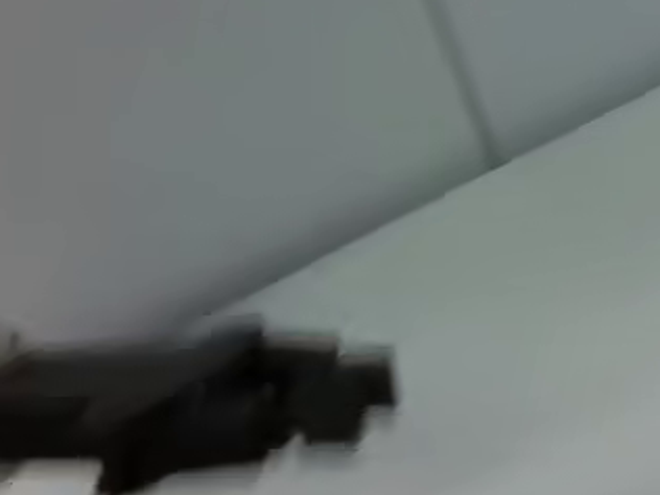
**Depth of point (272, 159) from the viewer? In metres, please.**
about 0.766 metres

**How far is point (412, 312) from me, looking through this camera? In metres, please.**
about 0.675 metres

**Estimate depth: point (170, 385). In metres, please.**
about 0.417 metres

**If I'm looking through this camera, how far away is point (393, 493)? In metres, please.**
about 0.559 metres

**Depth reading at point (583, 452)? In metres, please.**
about 0.526 metres

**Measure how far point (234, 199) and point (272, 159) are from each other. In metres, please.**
about 0.034 metres

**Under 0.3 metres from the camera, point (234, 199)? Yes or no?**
no

